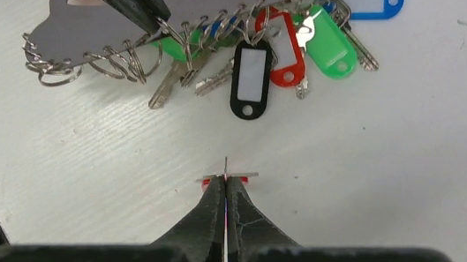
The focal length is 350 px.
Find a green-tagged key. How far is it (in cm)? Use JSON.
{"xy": [330, 49], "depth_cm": 20.2}
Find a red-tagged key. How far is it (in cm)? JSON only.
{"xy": [289, 71], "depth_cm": 20.4}
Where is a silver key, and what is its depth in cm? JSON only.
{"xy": [340, 14], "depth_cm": 20.4}
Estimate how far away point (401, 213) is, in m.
0.20
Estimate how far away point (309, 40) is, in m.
0.20
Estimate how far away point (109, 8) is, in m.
0.18
